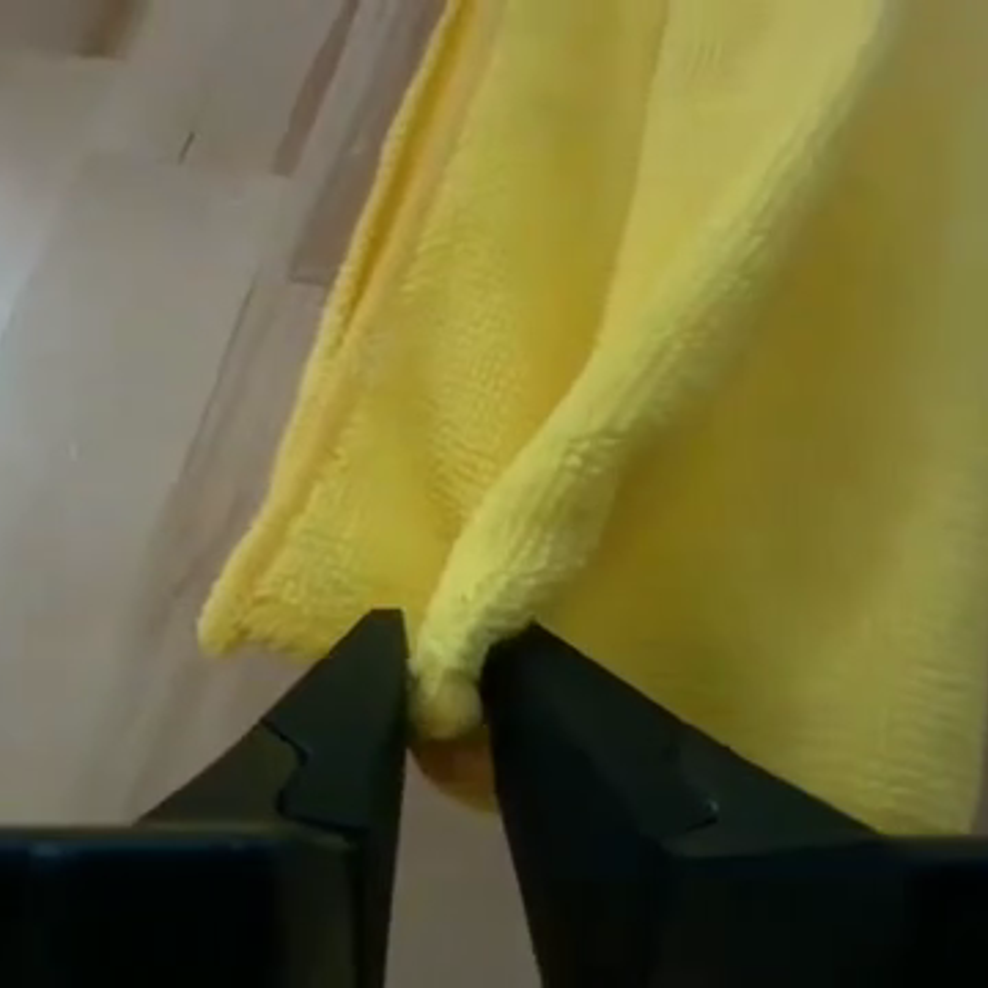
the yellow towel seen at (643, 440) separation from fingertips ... 3 centimeters.
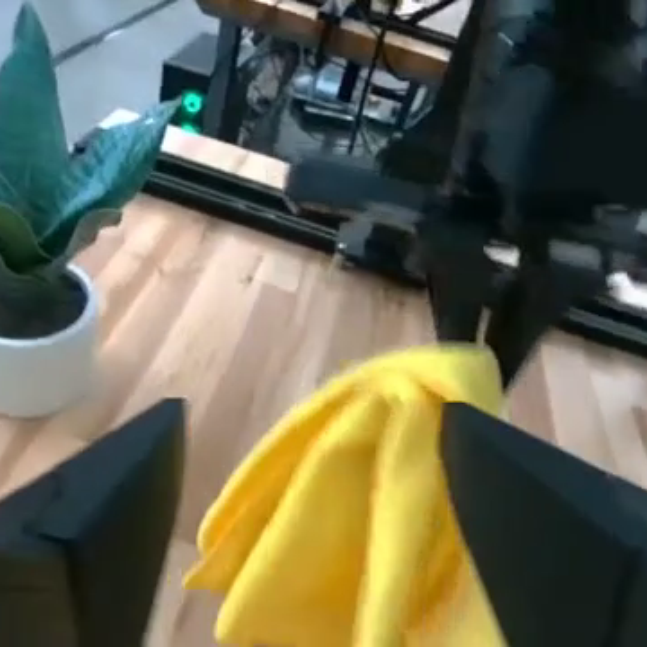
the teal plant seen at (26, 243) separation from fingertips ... 28 centimeters.
